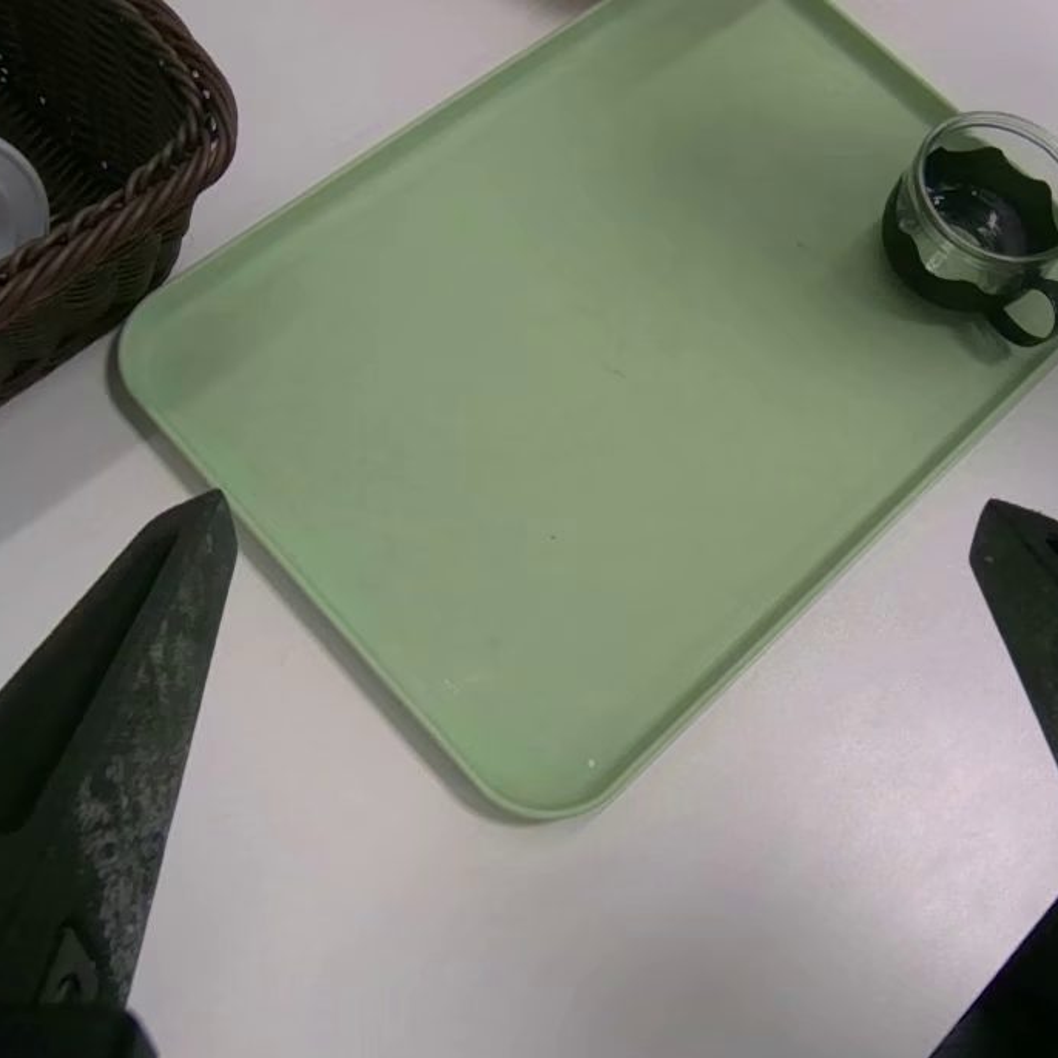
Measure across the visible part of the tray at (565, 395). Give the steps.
True span ≈ 27.0 cm
Opposite edges: (410, 129), (841, 566)
Apparent span = √((841 − 410)² + (566 − 129)²) = 614 px
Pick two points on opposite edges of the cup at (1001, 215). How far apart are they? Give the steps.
True span ≈ 8.5 cm
Opposite edges: (955, 309), (1044, 131)
Apparent span = √((1044 − 955)² + (309 − 131)²) = 199 px
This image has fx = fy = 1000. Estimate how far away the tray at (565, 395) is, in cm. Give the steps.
Depth = focal length × true span / apparent span = 1000 × 27.0 / 614 = 44.0 cm
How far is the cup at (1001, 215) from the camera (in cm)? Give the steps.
Depth = focal length × true span / apparent span = 1000 × 8.5 / 199 = 42.7 cm
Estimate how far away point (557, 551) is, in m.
0.392
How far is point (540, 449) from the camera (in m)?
0.406
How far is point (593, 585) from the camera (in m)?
0.389
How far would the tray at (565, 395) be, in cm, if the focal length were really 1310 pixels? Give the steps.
Depth = focal length × true span / apparent span = 1310 × 27.0 / 614 = 57.6 cm
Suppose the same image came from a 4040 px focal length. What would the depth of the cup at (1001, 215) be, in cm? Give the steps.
Depth = focal length × true span / apparent span = 4040 × 8.5 / 199 = 172.6 cm
